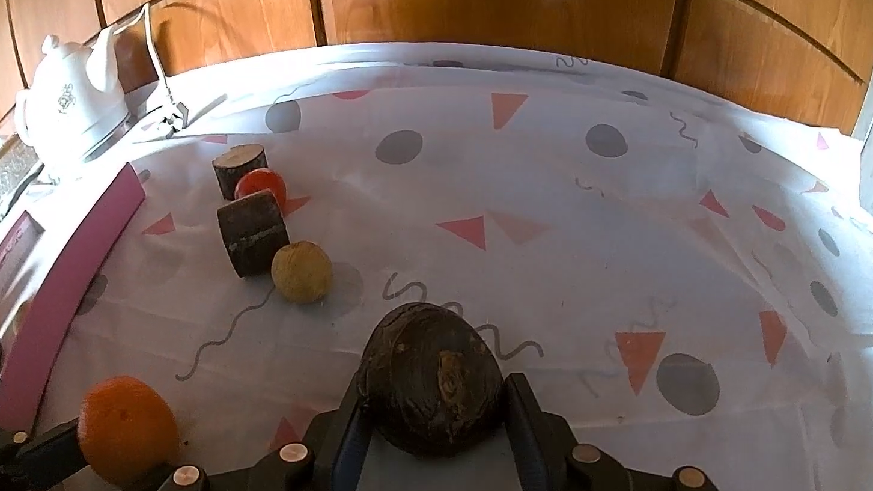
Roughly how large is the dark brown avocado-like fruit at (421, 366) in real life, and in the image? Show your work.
Physical size ≈ 4.7 cm
Opposite edges: (391, 310), (465, 449)
Size in pixels = √((465 - 391)² + (449 - 310)²) = 157 px
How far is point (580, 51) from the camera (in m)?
0.314
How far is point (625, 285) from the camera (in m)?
0.153
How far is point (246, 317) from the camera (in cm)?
14.0
